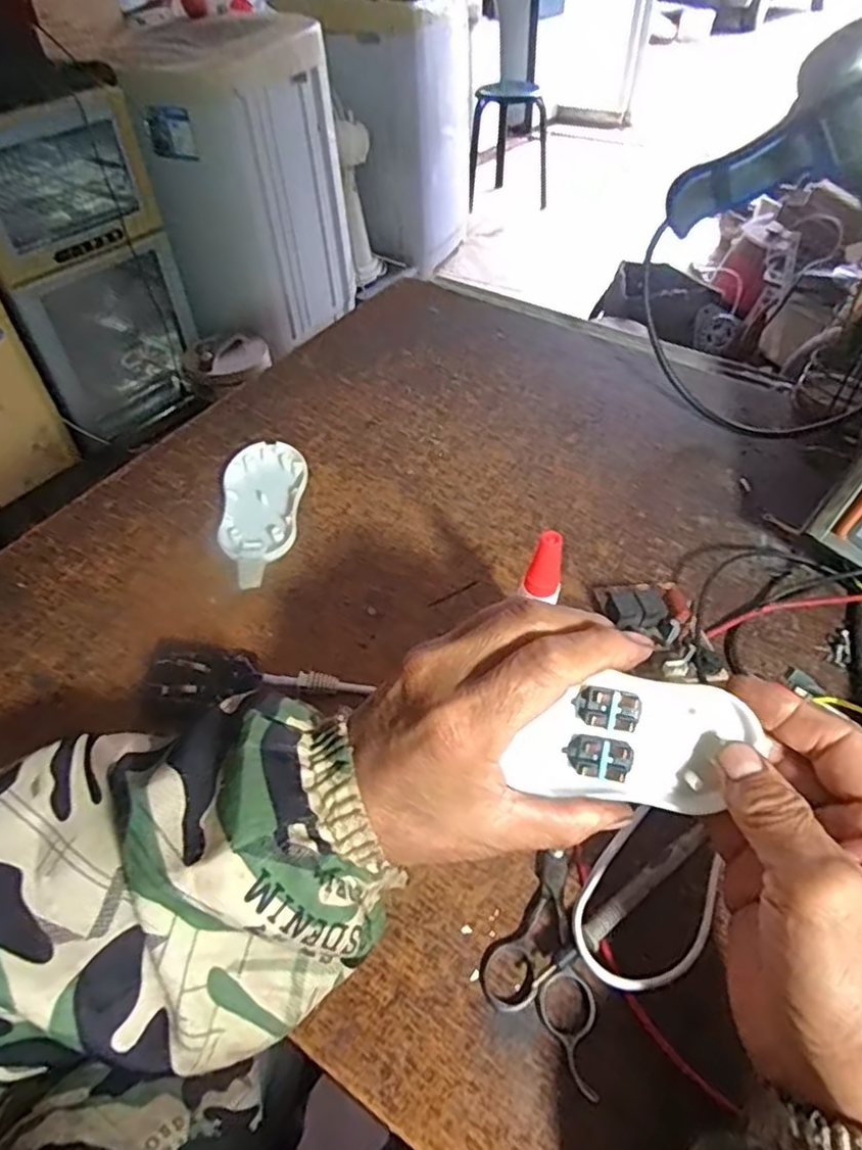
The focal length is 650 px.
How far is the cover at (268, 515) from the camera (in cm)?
47.5
